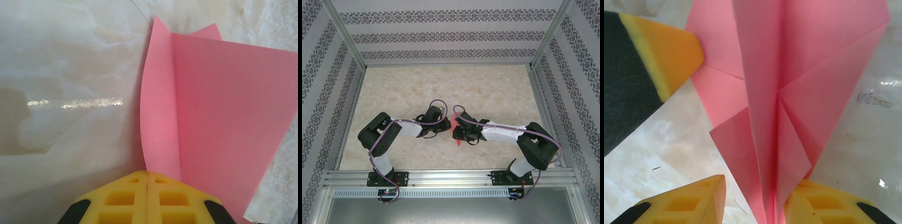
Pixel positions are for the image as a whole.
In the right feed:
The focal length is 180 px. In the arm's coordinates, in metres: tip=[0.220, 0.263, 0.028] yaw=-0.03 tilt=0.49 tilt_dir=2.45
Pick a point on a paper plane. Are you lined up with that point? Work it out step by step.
Paper plane: pixel (809, 93)
Going straight down, the gripper lands at: (754, 183)
Offset right in the picture ≈ 0.024 m
Offset up in the picture ≈ 0.046 m
Picture right, in the arm's axes = (cos(yaw), sin(yaw)) = (cos(-0.03), sin(-0.03)) = (1.000, -0.030)
Picture up, in the arm's axes = (-sin(yaw), cos(yaw)) = (0.030, 1.000)
Move = offset right · picture right + offset up · picture up = 0.024 · (1.000, -0.030) + 0.046 · (0.030, 1.000) = (0.025, 0.045) m
Target = tip + move = (0.220, 0.263) + (0.025, 0.045) = (0.245, 0.308) m
Distance to move = √(0.025² + 0.045²) = 0.051 m
Lined up (within 0.02 m)? 0.051 ≥ 0.02, so no
